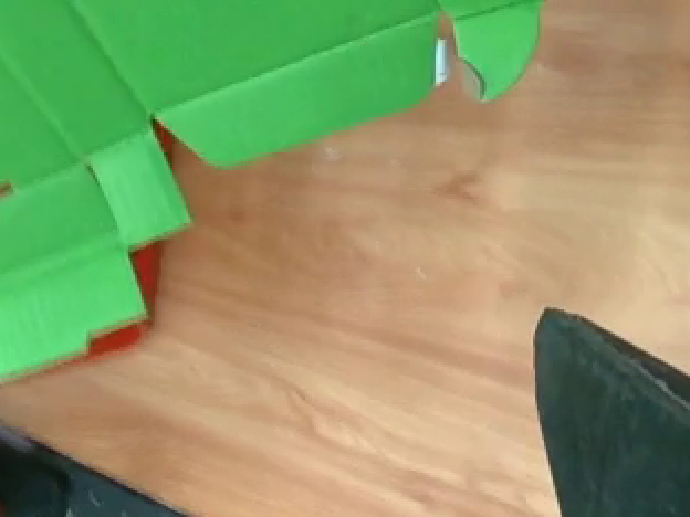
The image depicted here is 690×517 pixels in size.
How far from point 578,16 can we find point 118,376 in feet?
1.116

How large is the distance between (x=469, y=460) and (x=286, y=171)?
172 millimetres

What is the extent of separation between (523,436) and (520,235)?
86mm

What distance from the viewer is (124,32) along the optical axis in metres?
0.221

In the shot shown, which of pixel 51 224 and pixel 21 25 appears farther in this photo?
pixel 51 224

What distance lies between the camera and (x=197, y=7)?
0.217 meters

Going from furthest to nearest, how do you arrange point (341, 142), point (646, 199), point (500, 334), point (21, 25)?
point (341, 142) → point (500, 334) → point (646, 199) → point (21, 25)

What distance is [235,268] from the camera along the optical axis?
0.517 m

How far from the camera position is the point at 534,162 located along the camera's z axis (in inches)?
16.30

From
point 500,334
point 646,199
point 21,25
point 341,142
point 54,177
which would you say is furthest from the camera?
point 341,142

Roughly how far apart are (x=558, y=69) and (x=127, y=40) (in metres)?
0.233

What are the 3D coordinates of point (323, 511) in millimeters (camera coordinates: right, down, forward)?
(-12, 126, 480)

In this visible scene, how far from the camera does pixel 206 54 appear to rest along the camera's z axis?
226mm

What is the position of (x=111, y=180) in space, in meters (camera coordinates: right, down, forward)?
(-0.063, -0.021, 0.250)

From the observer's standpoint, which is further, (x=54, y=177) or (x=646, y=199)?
(x=646, y=199)

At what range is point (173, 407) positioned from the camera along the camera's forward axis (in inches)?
21.48

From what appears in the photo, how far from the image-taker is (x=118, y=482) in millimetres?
575

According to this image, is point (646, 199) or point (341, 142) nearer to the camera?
point (646, 199)

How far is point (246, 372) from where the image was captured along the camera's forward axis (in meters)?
0.513

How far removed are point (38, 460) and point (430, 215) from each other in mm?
335

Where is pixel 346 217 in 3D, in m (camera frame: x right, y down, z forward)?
(-0.001, -0.021, 0.473)

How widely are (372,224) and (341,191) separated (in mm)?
25

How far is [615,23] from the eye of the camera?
39.2 cm
